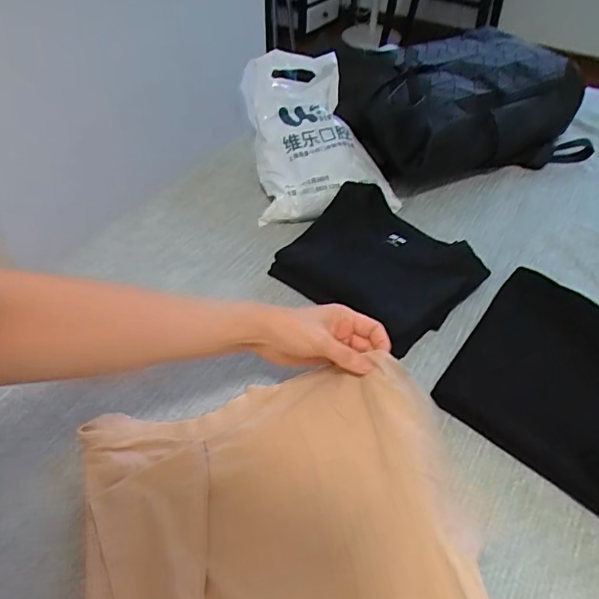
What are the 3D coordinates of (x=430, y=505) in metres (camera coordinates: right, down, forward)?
(0.105, 0.165, 0.364)

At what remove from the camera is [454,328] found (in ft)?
1.919

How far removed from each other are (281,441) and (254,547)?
0.097m

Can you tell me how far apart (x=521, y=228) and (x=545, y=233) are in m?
0.039

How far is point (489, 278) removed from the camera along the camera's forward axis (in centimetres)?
63.8

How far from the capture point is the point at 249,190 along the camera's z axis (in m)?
0.780

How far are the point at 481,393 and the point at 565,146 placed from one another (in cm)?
59.1

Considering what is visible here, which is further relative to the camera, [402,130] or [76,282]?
[402,130]

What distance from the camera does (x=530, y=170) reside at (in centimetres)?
85.3

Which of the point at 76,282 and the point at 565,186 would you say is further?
the point at 565,186

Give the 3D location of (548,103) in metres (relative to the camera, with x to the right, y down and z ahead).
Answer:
(0.447, -0.352, 0.818)

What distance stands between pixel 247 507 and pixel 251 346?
15.1 cm

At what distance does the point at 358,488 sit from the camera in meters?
0.397

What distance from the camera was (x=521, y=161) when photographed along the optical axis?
83.5cm

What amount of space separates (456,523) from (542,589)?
0.398 ft

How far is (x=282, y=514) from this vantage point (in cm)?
41.3

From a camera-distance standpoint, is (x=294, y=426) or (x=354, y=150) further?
(x=354, y=150)

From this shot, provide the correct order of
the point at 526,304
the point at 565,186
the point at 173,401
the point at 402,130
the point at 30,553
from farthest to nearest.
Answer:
the point at 565,186
the point at 402,130
the point at 526,304
the point at 173,401
the point at 30,553

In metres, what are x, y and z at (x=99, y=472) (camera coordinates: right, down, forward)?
(-0.197, 0.171, 0.450)

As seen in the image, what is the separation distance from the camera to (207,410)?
0.511 meters

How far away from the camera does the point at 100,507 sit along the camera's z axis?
0.430 meters

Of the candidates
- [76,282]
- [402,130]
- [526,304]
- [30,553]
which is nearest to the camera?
[76,282]

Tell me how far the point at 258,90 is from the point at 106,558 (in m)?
0.652
